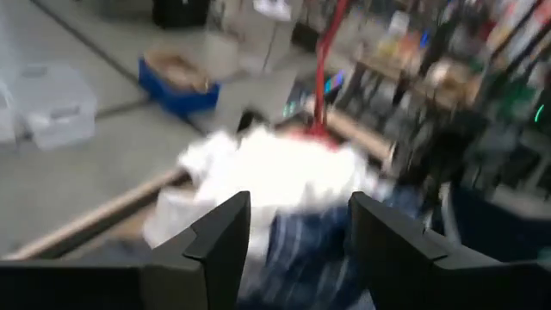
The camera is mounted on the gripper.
extra depth of the spot at x=349, y=86 over the spot at x=416, y=88 (feet) = 1.1
distance between the spot at x=349, y=86 and the spot at x=123, y=31 (feet) = 8.3
the spot at x=123, y=31 depth value (feet) = 9.6
the spot at x=238, y=103 z distance from camera (feet) = 8.2
the spot at x=259, y=60 z distance from camera (feet) = 10.9
